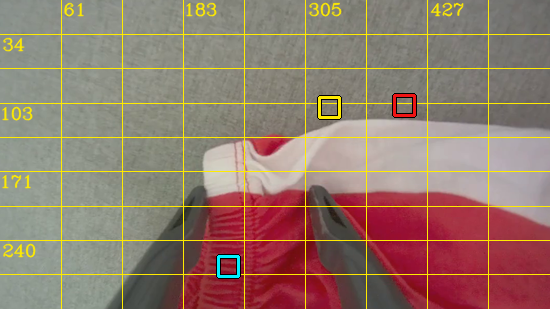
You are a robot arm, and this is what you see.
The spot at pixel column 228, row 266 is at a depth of 98 millimeters.
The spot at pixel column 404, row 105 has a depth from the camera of 105 millimeters.
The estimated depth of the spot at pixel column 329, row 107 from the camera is 109 millimeters.
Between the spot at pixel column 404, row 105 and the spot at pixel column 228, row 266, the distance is 96 millimeters.
